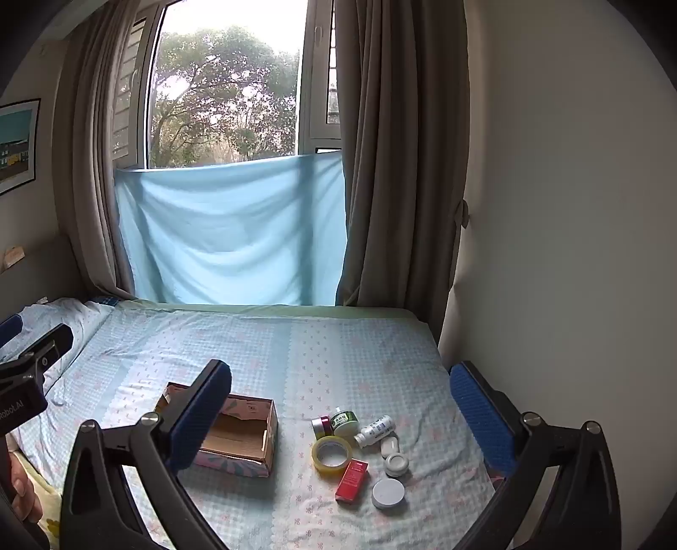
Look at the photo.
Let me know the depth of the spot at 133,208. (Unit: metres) The distance from the camera to the spot at 133,208 is 1.031 m.
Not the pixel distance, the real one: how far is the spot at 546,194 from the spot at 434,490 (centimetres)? The estimated distance from the spot at 434,490 to the spot at 546,194 is 78.1 cm.
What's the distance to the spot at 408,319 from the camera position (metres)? The z-distance from the camera to the spot at 408,319 is 1.045 m.
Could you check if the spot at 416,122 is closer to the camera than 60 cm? No
